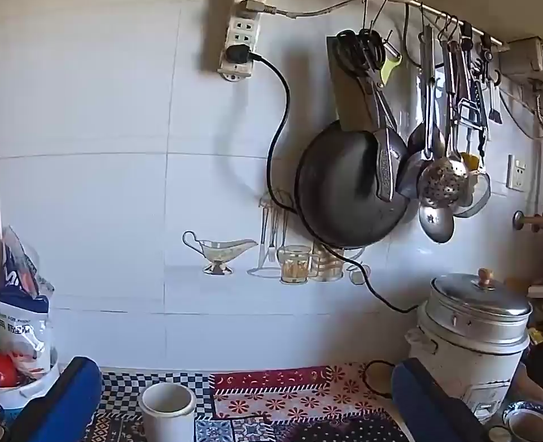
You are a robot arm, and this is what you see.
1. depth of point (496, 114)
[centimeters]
60.9 centimetres
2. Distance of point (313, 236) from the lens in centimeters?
62.8 centimetres
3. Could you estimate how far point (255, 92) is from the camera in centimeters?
58.6 centimetres
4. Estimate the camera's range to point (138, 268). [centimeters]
59.0 centimetres
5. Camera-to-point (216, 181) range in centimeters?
59.7 centimetres
